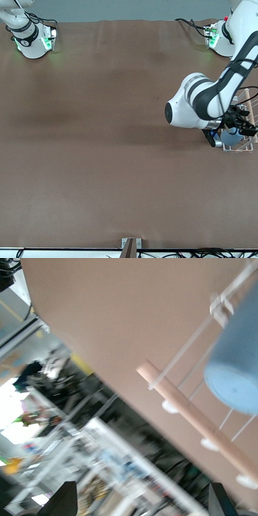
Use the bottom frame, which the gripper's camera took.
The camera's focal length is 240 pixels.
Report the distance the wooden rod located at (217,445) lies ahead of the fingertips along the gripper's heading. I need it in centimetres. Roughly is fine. 5
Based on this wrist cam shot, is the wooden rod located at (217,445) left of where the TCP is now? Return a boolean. false
